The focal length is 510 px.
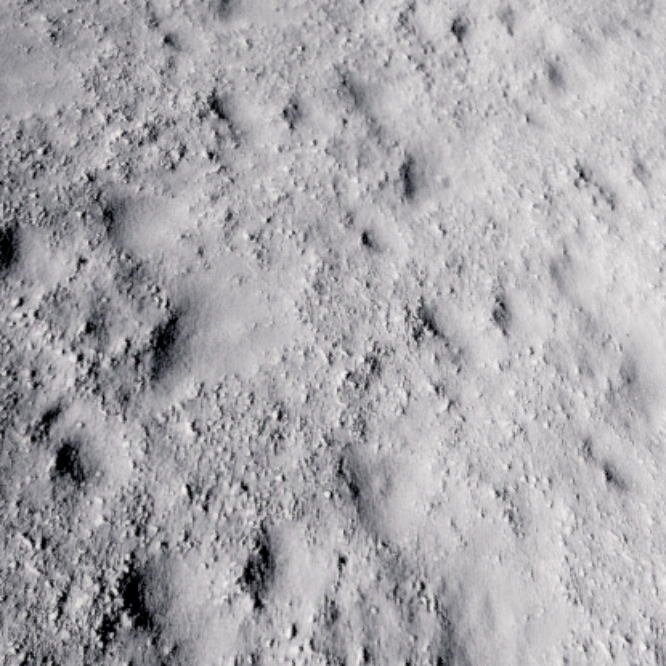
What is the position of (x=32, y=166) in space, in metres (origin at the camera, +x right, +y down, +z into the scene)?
(-3.41, -1.94, 5.99)

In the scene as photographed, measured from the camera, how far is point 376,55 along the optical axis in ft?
27.0

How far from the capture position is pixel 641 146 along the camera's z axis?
27.6 feet

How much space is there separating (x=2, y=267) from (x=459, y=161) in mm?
6083

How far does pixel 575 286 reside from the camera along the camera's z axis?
7.09 meters

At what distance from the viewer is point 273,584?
500cm

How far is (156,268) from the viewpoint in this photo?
5886mm

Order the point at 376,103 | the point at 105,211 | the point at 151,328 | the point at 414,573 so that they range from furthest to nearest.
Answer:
the point at 376,103 → the point at 105,211 → the point at 151,328 → the point at 414,573

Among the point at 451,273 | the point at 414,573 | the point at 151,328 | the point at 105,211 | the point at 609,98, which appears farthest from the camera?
the point at 609,98

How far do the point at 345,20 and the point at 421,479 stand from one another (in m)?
7.51

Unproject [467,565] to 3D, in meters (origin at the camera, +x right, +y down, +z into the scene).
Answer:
(1.40, 2.35, 5.39)

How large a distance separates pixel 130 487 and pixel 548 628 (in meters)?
4.32

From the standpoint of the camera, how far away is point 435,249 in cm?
688

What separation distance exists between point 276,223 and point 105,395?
9.12ft

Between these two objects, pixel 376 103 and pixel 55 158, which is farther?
pixel 376 103

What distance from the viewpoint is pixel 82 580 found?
466 cm

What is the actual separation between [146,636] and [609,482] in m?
5.05

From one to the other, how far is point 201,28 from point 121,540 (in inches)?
272

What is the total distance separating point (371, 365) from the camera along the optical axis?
605 cm

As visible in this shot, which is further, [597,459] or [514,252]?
[514,252]

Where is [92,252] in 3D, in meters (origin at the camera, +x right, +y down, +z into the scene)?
(-2.62, -0.91, 5.79)

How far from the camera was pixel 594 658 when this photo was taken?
525 centimetres
